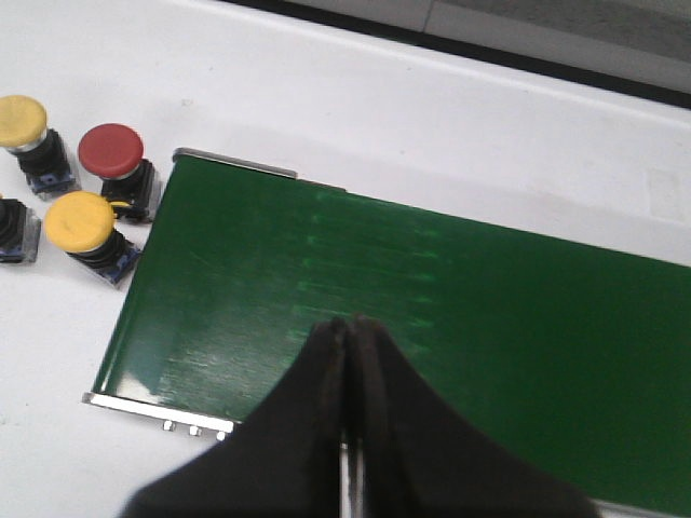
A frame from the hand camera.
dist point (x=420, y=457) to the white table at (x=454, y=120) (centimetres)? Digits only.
42.2
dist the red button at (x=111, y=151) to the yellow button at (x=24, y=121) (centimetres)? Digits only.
5.7
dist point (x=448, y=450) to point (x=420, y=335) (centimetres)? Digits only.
24.4
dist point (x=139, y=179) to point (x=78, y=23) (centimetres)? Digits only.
19.8
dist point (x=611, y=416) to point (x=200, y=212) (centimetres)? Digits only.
26.7
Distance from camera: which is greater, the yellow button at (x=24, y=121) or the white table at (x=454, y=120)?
white table
